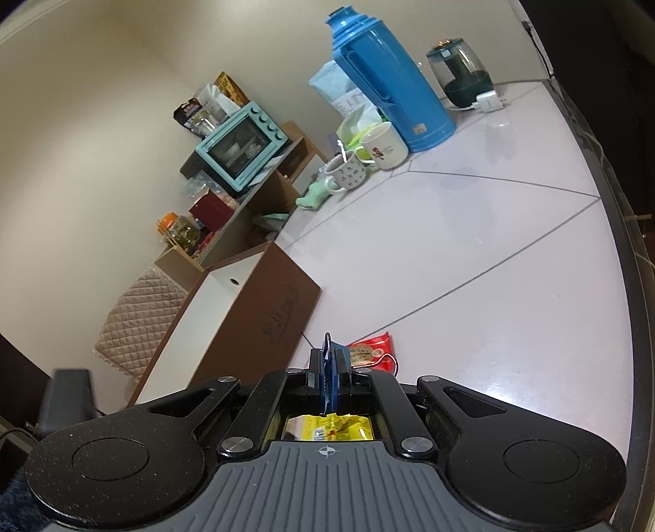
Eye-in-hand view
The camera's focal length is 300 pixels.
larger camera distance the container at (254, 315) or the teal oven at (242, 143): teal oven
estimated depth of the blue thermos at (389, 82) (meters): 0.490
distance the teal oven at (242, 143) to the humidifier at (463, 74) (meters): 1.064
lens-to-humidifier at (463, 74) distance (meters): 0.526
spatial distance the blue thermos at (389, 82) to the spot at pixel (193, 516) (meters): 0.639
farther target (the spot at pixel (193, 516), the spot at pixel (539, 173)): spot at pixel (539, 173)
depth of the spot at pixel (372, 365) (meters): 0.318
